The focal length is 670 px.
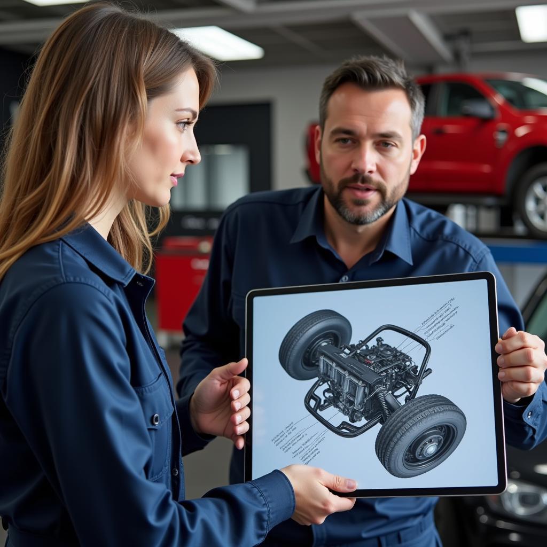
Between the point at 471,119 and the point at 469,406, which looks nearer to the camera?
the point at 469,406

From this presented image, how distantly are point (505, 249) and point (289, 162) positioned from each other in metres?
7.57

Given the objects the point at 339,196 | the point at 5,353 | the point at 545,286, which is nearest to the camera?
the point at 5,353

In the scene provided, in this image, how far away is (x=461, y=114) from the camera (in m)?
5.50

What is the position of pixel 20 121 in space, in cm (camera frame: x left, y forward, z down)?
(42, 109, -25)

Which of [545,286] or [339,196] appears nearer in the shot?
[339,196]

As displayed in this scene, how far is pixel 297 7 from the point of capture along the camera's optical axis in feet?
22.3

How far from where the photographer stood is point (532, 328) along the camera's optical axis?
290 cm

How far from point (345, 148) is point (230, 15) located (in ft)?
19.6

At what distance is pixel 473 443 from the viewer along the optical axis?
4.15ft

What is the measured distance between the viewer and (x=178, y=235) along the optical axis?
11297 millimetres

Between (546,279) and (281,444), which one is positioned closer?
(281,444)

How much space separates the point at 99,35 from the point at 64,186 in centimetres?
25

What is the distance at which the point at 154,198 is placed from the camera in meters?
1.12

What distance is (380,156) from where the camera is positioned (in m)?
1.70

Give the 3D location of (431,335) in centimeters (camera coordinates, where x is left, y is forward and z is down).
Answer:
(-32, 134, 12)

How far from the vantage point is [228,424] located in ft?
4.55

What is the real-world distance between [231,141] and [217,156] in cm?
35

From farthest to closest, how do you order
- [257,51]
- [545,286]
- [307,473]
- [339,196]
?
[257,51] → [545,286] → [339,196] → [307,473]

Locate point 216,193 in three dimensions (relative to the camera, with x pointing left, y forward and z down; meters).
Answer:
(0.95, 11.11, -1.34)

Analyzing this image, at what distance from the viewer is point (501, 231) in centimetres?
463

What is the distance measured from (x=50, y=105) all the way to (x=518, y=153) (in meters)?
4.49

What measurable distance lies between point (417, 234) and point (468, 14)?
6758 mm
